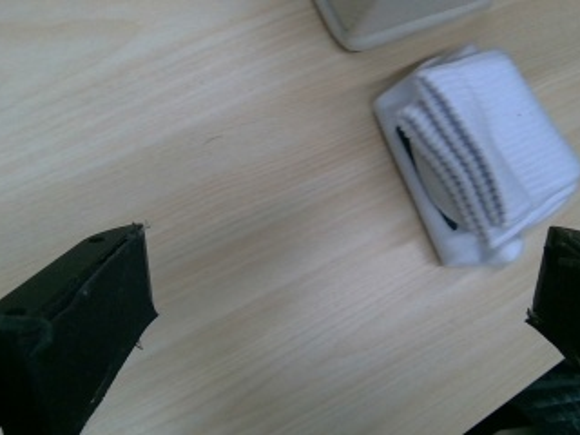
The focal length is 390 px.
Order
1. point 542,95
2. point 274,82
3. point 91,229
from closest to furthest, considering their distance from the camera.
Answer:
point 91,229
point 274,82
point 542,95

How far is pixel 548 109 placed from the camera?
21.8 centimetres

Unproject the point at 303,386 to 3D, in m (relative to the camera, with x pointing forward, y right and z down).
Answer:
(0.176, 0.006, 0.076)

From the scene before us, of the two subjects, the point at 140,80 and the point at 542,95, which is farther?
the point at 542,95

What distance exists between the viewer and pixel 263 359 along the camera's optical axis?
174mm

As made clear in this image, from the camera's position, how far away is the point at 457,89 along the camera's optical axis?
0.157m

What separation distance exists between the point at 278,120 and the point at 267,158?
0.019m

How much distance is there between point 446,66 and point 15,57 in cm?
17.7

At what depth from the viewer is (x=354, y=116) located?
7.60 inches

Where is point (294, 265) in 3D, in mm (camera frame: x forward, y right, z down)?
(180, 2, 22)

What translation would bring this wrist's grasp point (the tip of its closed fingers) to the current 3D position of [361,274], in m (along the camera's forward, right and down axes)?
(0.073, 0.020, 0.020)

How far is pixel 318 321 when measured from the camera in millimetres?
180

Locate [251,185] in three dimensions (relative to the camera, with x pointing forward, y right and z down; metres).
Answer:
(0.180, -0.017, -0.014)

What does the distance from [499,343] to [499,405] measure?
0.100 feet

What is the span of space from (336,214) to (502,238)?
0.072 meters

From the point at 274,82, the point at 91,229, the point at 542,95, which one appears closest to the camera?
the point at 91,229

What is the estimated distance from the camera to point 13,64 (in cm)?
16.4

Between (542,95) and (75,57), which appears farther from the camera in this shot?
(542,95)

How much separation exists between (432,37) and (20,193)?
0.682 feet

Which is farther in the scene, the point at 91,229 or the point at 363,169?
the point at 363,169

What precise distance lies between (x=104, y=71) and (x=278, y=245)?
0.106m

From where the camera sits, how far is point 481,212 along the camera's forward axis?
0.514 ft

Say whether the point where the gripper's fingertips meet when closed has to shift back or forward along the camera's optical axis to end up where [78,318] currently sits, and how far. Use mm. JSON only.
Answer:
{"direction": "back", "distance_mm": 46}

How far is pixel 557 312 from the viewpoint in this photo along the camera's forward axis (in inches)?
3.17

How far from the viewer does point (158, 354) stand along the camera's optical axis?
0.543 ft

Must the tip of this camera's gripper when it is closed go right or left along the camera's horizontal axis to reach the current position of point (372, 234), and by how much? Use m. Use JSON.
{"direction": "right", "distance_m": 0.026}

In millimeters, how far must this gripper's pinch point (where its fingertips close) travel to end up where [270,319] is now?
77
